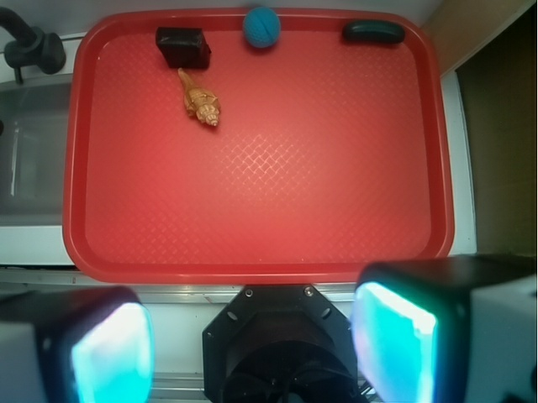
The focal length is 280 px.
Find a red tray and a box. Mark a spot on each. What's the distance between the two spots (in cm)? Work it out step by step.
Red tray: pixel (252, 209), depth ≈ 30.2 cm
Box: pixel (182, 47), depth ≈ 28.5 cm
Gap across the image ≈ 18.6 cm
Depth gap = 30.2 - 28.5 = 1.7 cm
Distance = sqrt(gap across the image^2 + depth gap^2) = sqrt(18.6^2 + 1.7^2) = 18.7 cm
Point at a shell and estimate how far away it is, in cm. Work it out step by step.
Location: (200, 102)
Edge pixels: (186, 111), (204, 89)
Size in the image = sqrt((204 - 186)^2 + (111 - 89)^2) = 28 px
Physical size ≈ 3.1 cm
Distance = focal length * physical size / size in the image = 280 * 3.1 / 28 = 31.0 cm
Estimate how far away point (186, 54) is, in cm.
29.3
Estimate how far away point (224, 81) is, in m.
0.312
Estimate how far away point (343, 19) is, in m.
0.311
